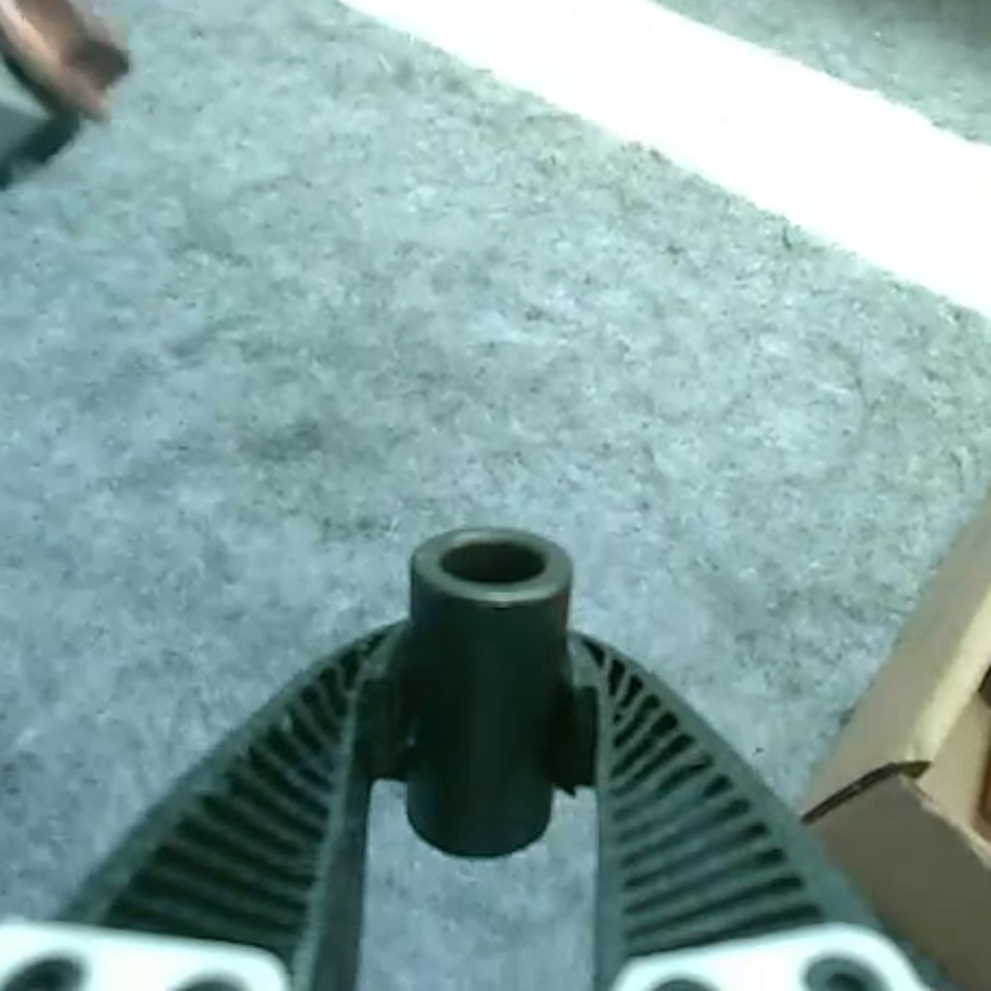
the black sleeve span across ... 0.019 meters.
the black sleeve real-world length ... 0.038 meters.
